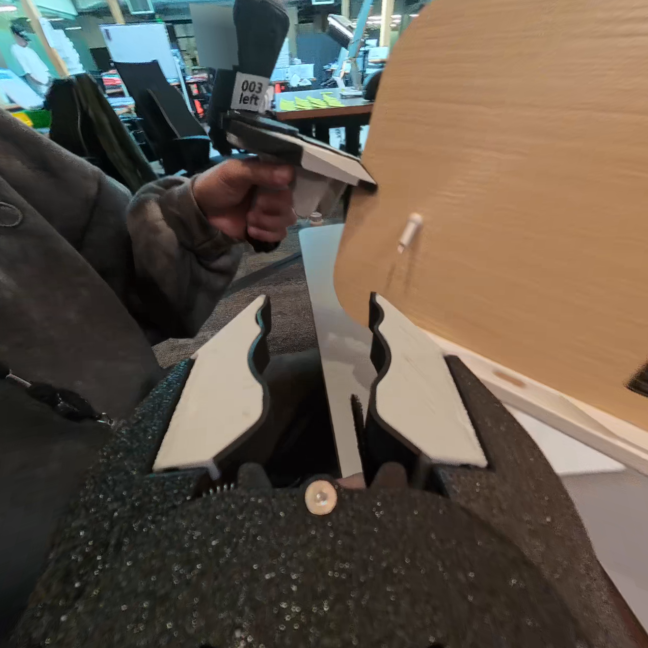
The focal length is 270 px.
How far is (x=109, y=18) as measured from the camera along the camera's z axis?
15.298 ft

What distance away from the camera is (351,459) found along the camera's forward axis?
0.266 metres

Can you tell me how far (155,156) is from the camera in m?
1.734

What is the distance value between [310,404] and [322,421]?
3.2 centimetres

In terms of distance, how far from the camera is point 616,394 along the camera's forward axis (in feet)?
0.502

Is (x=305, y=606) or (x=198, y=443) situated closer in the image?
(x=305, y=606)

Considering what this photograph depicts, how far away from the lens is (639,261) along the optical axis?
14.2cm

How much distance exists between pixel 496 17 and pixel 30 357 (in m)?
0.369

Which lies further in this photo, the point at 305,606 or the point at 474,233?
the point at 474,233

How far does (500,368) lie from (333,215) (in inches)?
88.92

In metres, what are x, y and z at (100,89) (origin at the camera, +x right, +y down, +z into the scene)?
(-1.362, -1.426, 1.654)

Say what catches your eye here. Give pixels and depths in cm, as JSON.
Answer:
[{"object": "board", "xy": [508, 175], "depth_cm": 17.1}, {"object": "white peg", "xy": [409, 231], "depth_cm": 20.6}, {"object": "desk", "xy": [326, 112], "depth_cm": 131.7}, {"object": "grey sleeve", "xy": [158, 238], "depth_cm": 30.0}]

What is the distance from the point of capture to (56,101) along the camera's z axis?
1.693m

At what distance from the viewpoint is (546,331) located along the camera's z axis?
0.556 ft

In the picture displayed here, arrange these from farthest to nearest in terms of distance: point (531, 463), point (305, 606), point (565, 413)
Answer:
point (565, 413)
point (531, 463)
point (305, 606)

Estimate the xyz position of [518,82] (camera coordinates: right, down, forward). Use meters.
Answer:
(0.114, -0.142, 0.160)

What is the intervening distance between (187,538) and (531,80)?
25.2 cm

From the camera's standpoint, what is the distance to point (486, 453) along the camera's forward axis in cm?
6.3
